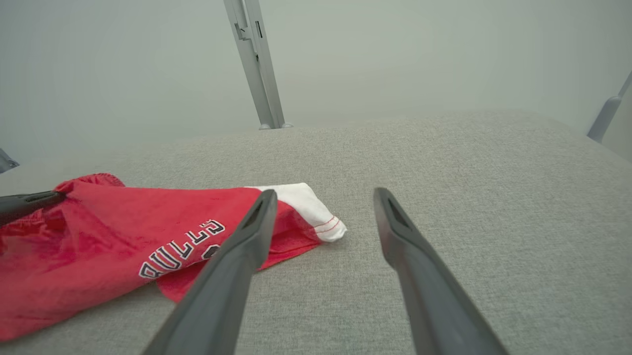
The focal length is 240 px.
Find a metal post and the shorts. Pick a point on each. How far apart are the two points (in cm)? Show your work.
Metal post: at (254, 64), depth ≈ 62.3 cm
Shorts: at (123, 237), depth ≈ 19.6 cm
Offset across the image ≈ 34.0 cm
Depth offset = 62.3 - 19.6 = 42.7 cm
Straight-line distance = √(offset across the image² + depth offset²) = √(34.0² + 42.7²) = 54.6 cm
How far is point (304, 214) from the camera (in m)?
0.19
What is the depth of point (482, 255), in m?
0.18
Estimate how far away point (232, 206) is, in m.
0.19
